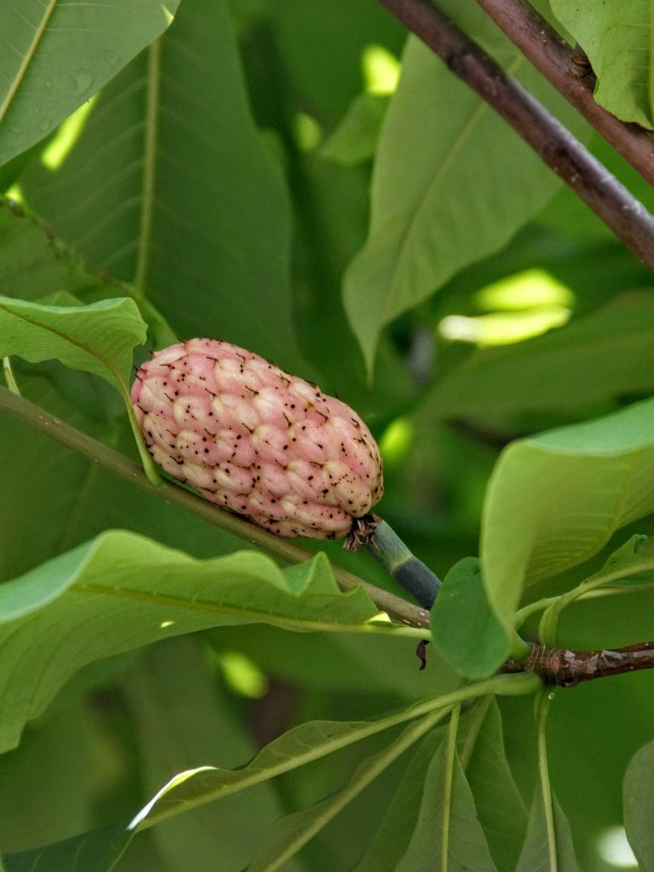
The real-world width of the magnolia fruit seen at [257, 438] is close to 5.3 cm.
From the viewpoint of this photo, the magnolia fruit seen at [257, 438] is 58.1 cm away.
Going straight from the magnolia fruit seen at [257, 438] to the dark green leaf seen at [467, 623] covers 11.4 cm.
